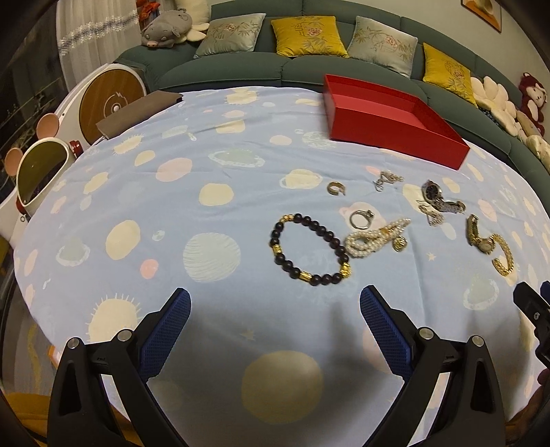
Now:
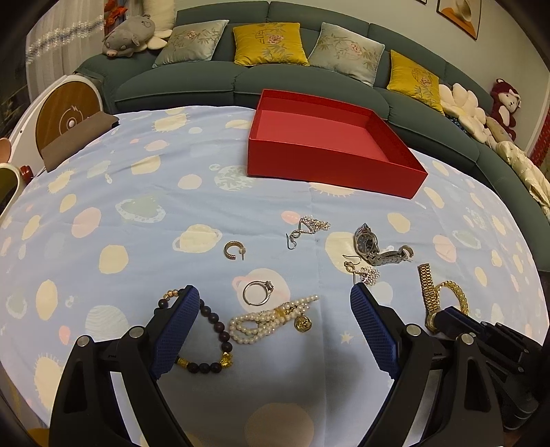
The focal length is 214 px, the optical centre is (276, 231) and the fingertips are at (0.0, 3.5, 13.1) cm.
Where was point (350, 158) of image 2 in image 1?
[412, 129]
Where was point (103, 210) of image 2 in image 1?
[194, 159]
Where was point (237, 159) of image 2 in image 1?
[317, 127]
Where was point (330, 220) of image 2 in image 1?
[402, 175]
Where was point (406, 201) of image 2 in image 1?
[454, 171]
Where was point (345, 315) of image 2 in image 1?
[427, 241]
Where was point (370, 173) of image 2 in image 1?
[426, 145]
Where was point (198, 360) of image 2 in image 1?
[320, 272]
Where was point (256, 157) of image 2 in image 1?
[340, 122]
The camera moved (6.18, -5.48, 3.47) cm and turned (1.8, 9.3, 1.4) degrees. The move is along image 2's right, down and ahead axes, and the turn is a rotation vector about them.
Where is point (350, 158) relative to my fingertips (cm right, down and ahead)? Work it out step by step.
Match in image 1: (412, 129)
Lens distortion: too large to triangulate
Estimated depth: about 22.3 cm
Right of the camera: about 8.4 cm
Down from the camera: about -8.3 cm
Offset = (right, down, depth) - fingertips = (8.4, -8.3, 22.3) - (0.0, 3.5, 13.1) = (8.4, -11.8, 9.2) cm
Between the fingers? no
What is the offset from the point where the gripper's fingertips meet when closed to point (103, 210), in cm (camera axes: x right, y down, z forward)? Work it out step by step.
Match in image 1: (194, 159)
Lens distortion: too large to triangulate
Estimated depth: about 19.1 cm
Right of the camera: about -20.4 cm
Down from the camera: about -2.4 cm
Offset = (right, down, depth) - fingertips = (-20.4, -2.4, 19.1) - (0.0, 3.5, 13.1) = (-20.4, -5.9, 6.0) cm
Between the fingers? no
